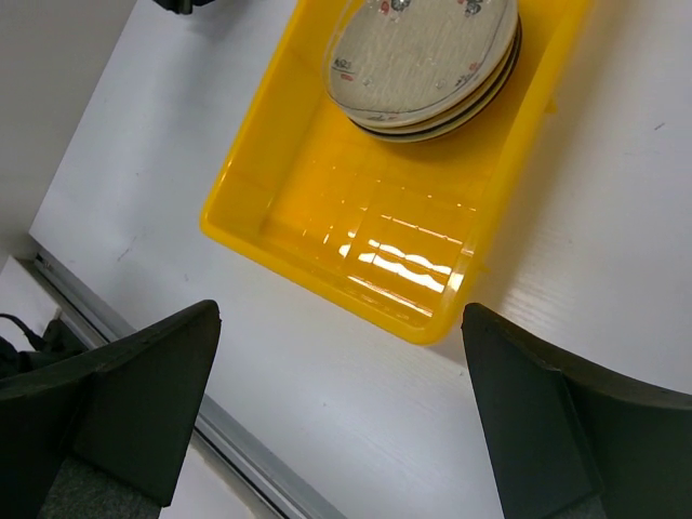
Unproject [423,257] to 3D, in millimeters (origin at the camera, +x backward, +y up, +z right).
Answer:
(-330, -1, 52)

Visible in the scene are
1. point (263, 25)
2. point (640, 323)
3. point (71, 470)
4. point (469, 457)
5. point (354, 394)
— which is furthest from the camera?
point (263, 25)

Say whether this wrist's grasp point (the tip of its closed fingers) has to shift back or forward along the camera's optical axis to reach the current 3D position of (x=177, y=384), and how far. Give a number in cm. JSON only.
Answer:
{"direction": "back", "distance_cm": 3.4}

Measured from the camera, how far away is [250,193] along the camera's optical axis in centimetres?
39.5

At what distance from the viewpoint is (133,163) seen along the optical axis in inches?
22.16

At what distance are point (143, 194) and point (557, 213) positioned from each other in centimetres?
47.8

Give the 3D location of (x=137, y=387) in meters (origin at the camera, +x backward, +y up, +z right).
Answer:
(-0.094, -0.029, -0.049)

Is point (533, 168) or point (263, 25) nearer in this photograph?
point (533, 168)

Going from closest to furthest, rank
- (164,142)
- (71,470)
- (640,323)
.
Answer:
(71,470) < (640,323) < (164,142)

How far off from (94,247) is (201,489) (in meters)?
0.359

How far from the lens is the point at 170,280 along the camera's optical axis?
47.0 centimetres

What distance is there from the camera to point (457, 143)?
0.339 meters

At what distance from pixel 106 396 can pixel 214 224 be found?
302 mm

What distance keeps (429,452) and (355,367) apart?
83mm

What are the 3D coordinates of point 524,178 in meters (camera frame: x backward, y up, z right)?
(-0.309, 0.056, 0.124)

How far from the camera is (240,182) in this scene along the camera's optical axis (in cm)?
38.5

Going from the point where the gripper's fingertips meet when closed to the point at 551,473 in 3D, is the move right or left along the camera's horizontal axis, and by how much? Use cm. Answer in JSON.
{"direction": "right", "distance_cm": 4.4}

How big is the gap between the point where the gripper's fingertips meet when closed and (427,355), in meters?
0.181

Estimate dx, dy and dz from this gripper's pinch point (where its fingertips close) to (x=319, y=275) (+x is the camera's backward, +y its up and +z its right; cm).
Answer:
(-17.8, 0.5, -2.2)

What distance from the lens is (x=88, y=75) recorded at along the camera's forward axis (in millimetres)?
657

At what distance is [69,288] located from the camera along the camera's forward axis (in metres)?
0.579

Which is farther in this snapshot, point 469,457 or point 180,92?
point 180,92

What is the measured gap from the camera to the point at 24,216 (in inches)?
25.85

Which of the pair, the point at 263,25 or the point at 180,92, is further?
the point at 180,92

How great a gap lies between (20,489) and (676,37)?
39.0 centimetres

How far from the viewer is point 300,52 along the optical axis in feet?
1.271

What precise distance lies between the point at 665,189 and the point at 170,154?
20.03 inches
